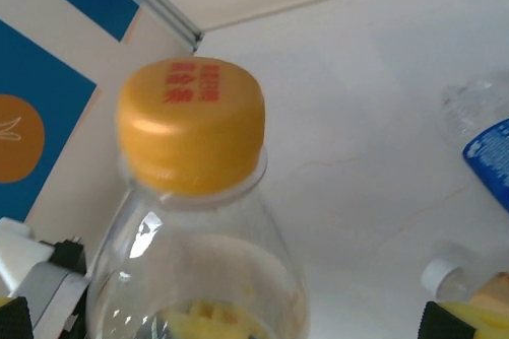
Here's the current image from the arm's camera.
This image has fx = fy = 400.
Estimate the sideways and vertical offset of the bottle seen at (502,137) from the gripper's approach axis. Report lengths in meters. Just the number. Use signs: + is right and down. [+0.227, +0.045]
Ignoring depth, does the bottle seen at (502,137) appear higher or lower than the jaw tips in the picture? higher
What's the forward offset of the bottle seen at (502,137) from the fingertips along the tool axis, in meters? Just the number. 0.235
